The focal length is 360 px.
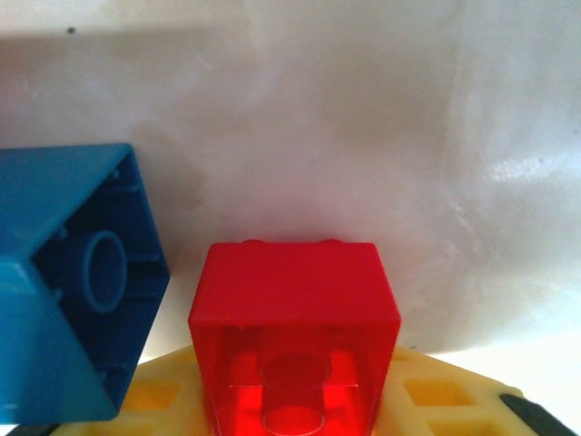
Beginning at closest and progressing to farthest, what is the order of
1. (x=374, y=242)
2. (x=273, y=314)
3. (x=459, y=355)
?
(x=273, y=314) → (x=374, y=242) → (x=459, y=355)

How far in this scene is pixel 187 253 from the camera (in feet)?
0.247

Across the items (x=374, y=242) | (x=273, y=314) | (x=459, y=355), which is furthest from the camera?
(x=459, y=355)

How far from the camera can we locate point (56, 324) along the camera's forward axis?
4.1 cm

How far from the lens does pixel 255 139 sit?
0.062m

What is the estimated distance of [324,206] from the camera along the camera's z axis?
6.9cm

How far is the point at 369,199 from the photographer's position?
6.9cm

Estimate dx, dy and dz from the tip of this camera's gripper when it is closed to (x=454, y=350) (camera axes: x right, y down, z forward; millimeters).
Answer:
(43, -1, 1)

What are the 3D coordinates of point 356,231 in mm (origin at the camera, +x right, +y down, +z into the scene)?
(13, 2, 73)

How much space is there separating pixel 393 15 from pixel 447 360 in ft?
0.280

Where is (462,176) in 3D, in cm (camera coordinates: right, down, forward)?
(3.2, -0.8, 6.6)

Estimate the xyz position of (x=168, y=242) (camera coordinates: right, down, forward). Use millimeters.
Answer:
(-25, 4, 74)

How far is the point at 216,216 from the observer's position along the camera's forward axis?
0.231 feet

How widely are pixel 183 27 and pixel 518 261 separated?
8.0cm

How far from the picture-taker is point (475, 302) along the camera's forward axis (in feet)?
0.276

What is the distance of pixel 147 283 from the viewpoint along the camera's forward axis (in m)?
0.067

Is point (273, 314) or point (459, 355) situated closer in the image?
point (273, 314)

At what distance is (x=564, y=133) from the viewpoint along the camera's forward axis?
0.062 m

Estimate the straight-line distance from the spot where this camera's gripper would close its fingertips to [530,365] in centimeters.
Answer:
6.6

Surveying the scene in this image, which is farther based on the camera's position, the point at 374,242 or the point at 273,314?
the point at 374,242

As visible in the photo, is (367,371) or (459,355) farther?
(459,355)

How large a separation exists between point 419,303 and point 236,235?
0.046m

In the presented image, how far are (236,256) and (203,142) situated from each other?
0.021 meters

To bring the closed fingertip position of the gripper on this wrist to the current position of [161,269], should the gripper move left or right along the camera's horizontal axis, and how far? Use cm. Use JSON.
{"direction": "left", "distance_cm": 2.6}

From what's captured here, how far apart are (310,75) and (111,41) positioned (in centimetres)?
3.0

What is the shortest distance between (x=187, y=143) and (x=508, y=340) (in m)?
0.092
